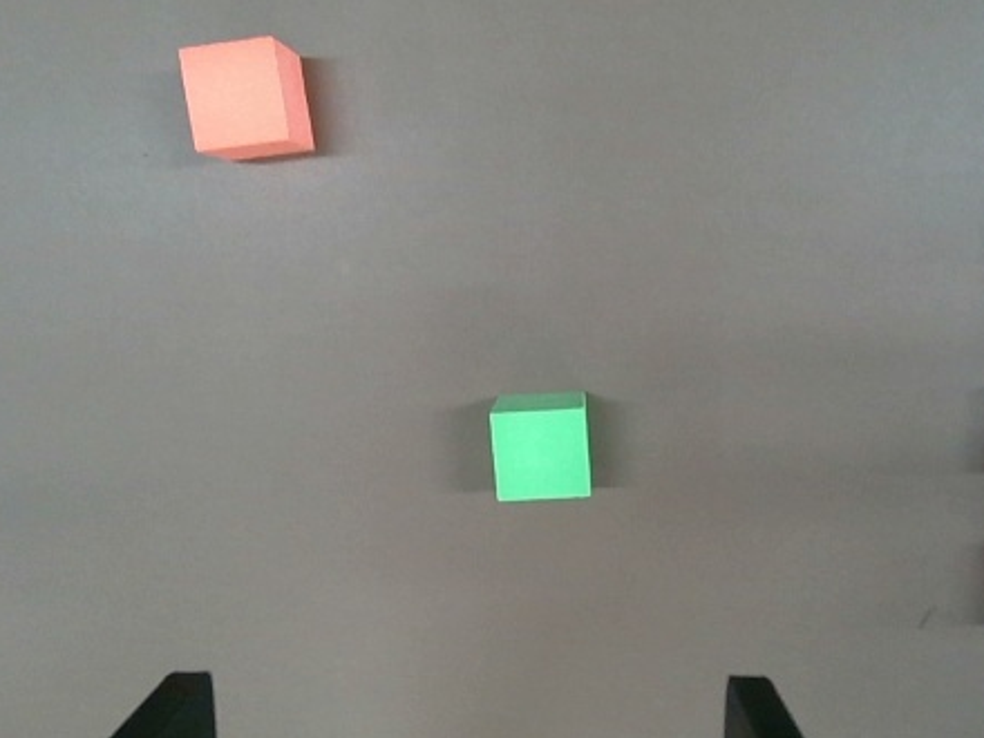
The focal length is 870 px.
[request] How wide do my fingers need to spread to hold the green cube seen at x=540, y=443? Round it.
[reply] 0.06 m
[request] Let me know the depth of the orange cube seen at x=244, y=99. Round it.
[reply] 0.53 m
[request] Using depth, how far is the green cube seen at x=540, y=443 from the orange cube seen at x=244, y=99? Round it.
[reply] 0.28 m
